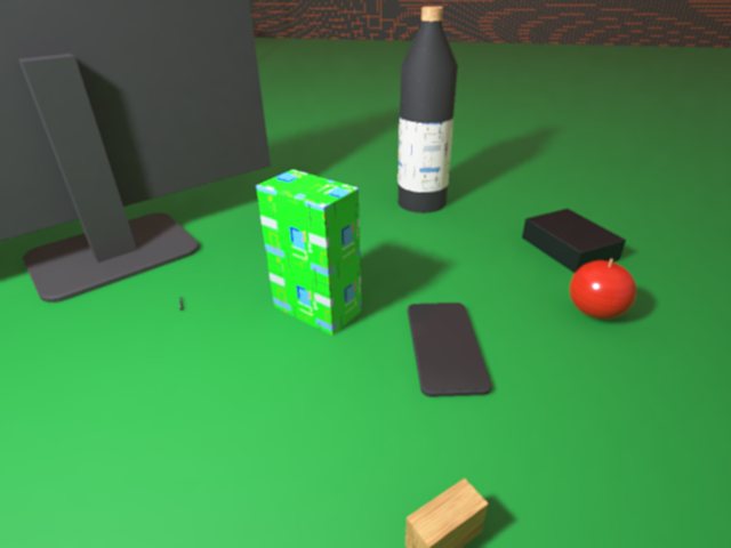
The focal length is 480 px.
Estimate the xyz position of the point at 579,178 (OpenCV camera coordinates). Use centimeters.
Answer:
(42.6, -19.0, 95.3)

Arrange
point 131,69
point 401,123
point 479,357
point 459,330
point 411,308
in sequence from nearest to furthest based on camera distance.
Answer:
1. point 479,357
2. point 459,330
3. point 411,308
4. point 131,69
5. point 401,123

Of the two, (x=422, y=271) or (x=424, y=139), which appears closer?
(x=422, y=271)

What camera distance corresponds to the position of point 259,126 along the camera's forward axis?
795mm

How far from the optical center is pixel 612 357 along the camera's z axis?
52.8 cm

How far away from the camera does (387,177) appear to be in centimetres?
97.4

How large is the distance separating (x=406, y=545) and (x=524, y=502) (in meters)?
0.10

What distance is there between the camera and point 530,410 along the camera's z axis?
0.47m

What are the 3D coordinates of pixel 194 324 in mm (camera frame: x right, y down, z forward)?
(-209, 62, 587)

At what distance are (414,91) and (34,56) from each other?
0.49m

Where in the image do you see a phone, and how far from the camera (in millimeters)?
[447,351], 529 millimeters

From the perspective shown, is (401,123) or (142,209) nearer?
(401,123)

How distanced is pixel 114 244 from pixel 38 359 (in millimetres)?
209

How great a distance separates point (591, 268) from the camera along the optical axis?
56.4cm

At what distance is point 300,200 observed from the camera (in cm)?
49.0

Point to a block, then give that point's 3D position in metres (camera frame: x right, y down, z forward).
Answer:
(448, 520), at (0.059, 0.175, 0.340)

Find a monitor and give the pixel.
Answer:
[120, 127]

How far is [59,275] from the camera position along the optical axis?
666 mm

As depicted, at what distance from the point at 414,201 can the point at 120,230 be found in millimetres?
463

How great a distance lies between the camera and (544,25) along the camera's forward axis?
238.3 centimetres

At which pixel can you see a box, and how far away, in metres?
[312, 248], 0.514 metres
